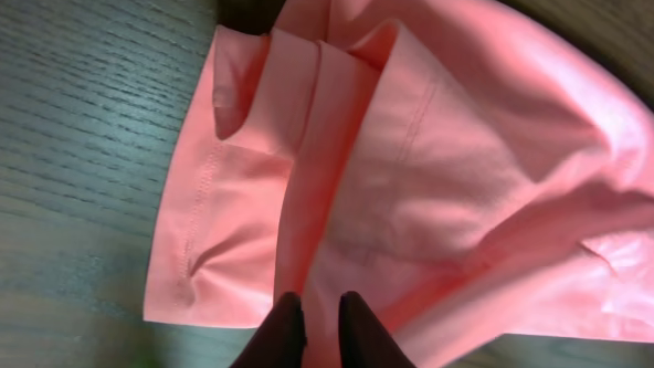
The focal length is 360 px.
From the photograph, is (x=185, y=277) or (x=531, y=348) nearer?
(x=185, y=277)

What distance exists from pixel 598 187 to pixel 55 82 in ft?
0.90

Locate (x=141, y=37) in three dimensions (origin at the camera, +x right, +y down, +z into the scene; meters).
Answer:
(-0.066, -0.052, 0.126)

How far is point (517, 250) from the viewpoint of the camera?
0.675 feet

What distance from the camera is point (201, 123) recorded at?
0.479ft

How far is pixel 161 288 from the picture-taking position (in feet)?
0.61

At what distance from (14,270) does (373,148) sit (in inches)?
6.88

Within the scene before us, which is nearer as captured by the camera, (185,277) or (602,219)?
(185,277)

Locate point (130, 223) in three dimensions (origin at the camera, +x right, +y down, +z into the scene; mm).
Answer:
(-91, 19, 165)

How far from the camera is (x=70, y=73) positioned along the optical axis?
0.13 m

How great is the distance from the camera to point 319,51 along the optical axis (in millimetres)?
133

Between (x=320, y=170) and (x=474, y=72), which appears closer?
(x=320, y=170)

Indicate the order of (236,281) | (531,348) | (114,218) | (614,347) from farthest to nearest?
1. (614,347)
2. (531,348)
3. (236,281)
4. (114,218)

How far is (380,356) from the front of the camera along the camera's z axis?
0.06 metres

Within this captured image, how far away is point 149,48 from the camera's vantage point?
128 mm

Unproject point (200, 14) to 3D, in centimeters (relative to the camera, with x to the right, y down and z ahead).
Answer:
(-4.5, -6.0, 12.6)

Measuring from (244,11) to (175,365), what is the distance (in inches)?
8.46

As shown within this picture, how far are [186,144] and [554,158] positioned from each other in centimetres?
17.9

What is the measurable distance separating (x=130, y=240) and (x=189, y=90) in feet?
0.27

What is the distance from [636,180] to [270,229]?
21.9 centimetres

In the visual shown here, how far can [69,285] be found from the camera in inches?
6.90

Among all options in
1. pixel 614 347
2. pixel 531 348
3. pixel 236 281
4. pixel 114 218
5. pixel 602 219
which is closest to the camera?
pixel 114 218

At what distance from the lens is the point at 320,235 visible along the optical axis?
0.14 m
